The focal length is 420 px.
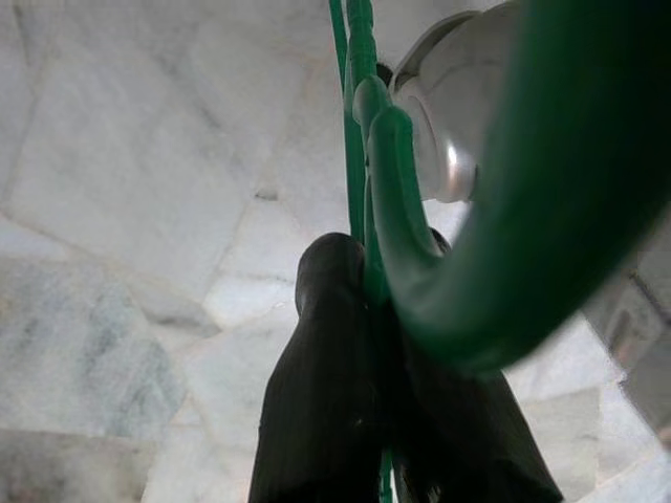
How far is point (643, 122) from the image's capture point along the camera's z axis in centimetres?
6.4

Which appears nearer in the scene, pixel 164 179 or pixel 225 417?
pixel 164 179

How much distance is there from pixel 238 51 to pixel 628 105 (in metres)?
0.58

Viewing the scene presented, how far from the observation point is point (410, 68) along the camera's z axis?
245 mm

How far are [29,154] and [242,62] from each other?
34.4cm

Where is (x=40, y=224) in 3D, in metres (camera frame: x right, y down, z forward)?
(-0.450, -0.045, 0.638)

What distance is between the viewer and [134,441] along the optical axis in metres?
0.77

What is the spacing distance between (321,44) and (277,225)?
0.26 meters

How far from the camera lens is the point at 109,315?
68.8 centimetres

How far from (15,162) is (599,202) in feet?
2.49

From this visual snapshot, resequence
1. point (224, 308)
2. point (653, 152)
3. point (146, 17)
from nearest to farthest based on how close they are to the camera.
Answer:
point (653, 152), point (146, 17), point (224, 308)

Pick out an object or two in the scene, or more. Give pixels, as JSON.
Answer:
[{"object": "green plastic hanger", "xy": [419, 262]}]

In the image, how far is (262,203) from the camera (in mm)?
621

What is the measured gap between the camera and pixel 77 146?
60.5 cm

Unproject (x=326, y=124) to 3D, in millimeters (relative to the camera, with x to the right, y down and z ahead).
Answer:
(-11, -181, 583)

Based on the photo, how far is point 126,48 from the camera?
22.15 inches

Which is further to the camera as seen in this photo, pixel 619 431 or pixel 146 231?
pixel 619 431

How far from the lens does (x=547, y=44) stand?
7.3cm
